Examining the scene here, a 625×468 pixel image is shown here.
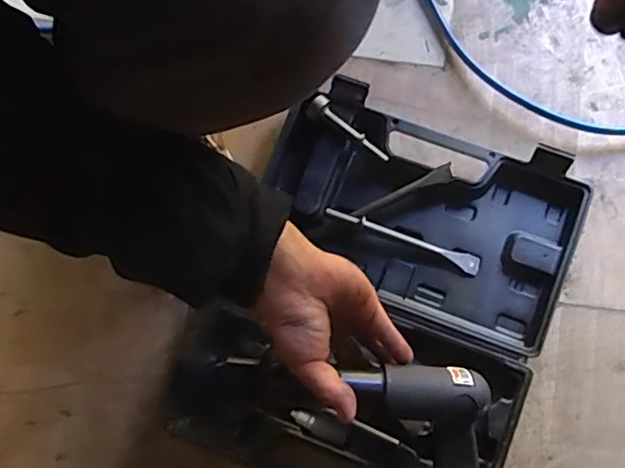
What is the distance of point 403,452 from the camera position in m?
0.52

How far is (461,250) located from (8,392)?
1.700 feet

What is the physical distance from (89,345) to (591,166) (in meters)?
0.59

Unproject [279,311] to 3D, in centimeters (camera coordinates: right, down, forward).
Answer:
(-2.5, 6.0, 42.5)

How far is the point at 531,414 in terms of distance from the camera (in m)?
0.56

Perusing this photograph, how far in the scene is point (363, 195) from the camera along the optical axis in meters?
0.60

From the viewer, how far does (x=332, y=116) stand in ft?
1.98

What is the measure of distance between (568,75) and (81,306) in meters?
0.60

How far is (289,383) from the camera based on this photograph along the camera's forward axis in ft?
1.56

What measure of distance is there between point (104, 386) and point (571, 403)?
50.1 cm

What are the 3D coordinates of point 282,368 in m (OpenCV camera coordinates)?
(-0.026, 0.116, 0.477)

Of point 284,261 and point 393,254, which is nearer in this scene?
point 284,261

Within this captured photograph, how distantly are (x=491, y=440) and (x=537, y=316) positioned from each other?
0.445 feet

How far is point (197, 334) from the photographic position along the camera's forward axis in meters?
0.60

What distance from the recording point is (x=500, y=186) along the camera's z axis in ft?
1.99

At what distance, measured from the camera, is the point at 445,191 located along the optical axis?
588 mm

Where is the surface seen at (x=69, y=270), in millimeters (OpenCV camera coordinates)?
(-264, 40, 622)

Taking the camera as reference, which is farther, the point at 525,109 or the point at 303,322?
the point at 525,109

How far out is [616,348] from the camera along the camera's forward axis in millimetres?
562

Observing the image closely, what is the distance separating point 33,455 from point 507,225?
57.5 cm

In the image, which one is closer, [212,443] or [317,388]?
[317,388]
